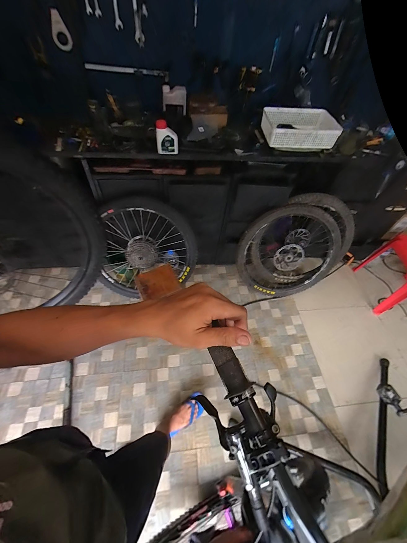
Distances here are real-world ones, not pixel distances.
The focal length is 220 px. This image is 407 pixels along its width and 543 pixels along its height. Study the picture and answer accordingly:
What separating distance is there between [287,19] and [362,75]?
52.7cm

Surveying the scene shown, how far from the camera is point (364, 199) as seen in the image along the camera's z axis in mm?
1338

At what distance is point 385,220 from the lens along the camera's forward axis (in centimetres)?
148.6

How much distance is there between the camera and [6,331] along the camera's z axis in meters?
0.295

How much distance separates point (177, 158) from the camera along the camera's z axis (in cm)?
108.6

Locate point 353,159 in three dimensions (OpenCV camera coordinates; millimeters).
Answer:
(808, -601, 1196)

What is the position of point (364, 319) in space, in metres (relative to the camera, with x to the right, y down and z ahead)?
(1.130, 0.339, 1.563)

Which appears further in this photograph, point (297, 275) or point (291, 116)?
point (297, 275)

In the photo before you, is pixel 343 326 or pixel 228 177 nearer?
pixel 228 177

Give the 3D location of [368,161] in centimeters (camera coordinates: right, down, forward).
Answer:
(88.8, -59.3, 119.7)

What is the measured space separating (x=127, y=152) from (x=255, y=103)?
74.3 centimetres

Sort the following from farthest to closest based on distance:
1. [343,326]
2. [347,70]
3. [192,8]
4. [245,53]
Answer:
[343,326] → [347,70] → [245,53] → [192,8]

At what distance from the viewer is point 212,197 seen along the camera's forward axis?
1260mm

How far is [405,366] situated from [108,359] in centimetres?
184.3

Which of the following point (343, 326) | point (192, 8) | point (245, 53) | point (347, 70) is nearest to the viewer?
point (192, 8)

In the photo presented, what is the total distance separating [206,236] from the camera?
1.467 meters

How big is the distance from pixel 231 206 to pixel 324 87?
790 millimetres

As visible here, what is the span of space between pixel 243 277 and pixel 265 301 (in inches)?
9.54

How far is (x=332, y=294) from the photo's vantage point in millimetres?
1639

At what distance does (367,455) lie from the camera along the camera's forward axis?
3.933 feet

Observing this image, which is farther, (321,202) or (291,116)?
(321,202)

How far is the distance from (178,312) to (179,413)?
1.063 metres

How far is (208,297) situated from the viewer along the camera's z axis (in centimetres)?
28.5
